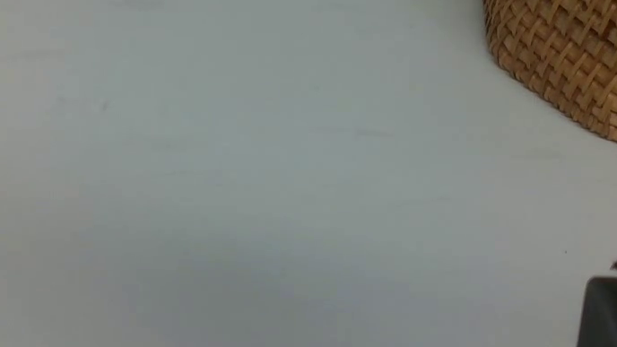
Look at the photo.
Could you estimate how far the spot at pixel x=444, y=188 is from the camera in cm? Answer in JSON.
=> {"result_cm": 27.6}
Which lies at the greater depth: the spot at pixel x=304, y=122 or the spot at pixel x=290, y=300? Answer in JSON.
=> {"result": "spot at pixel x=304, y=122"}
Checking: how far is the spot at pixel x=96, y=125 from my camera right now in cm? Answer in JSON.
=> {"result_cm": 26.8}
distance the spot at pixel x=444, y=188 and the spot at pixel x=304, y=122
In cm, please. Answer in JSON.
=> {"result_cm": 5.4}
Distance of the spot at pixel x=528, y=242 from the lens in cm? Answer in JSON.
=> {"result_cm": 26.5}
